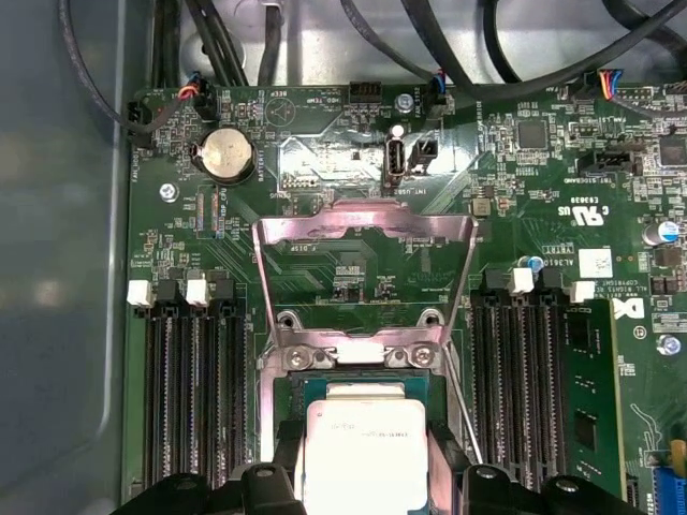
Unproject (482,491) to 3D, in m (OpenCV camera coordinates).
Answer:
(0.033, 0.054, 0.098)

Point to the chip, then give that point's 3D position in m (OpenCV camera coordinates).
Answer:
(365, 444), at (0.008, 0.064, 0.149)

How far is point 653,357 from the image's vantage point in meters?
0.164

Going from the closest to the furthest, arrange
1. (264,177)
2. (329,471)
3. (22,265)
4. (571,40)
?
(22,265) < (329,471) < (264,177) < (571,40)

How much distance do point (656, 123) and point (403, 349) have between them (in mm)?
140

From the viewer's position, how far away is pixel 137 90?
176 mm

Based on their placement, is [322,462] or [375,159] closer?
[322,462]

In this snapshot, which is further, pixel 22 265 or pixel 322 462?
pixel 322 462

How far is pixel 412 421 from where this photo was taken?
0.493 ft

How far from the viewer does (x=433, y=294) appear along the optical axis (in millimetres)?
166

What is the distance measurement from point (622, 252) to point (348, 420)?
4.95 inches

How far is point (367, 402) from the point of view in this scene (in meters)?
0.153

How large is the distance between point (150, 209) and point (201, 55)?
0.076 meters

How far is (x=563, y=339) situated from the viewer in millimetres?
158

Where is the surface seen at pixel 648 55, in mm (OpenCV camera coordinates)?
(137, -92, 187)

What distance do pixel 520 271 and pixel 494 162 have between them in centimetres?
4.9

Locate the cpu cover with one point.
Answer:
[365,224]

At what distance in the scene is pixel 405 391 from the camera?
0.155 m

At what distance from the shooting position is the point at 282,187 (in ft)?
0.555

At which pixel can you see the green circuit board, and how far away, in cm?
(537, 173), 17.1 cm
